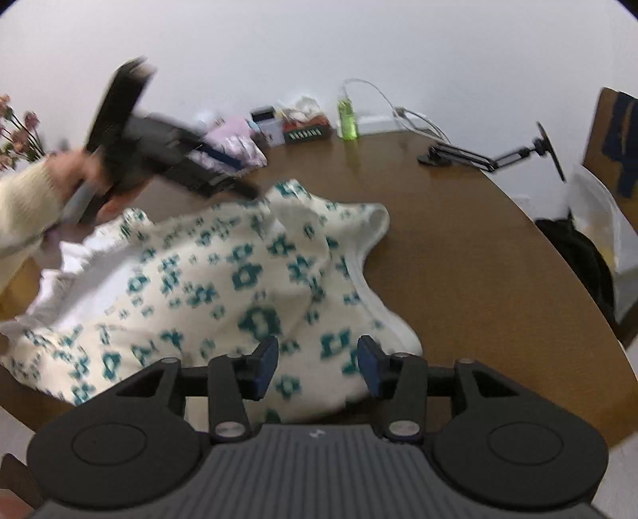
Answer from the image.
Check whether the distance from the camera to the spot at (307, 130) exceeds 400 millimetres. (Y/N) Y
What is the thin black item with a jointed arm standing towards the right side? An adjustable arm or stand
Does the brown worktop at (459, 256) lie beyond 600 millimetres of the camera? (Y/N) N
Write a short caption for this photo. Grippers and patterned cloth on a table
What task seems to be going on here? Someone seems to be handling or folding a piece of patterned fabric using hand-held grippers.
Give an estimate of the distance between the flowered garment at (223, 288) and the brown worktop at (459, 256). about 220 millimetres
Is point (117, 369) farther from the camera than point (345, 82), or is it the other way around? point (345, 82)
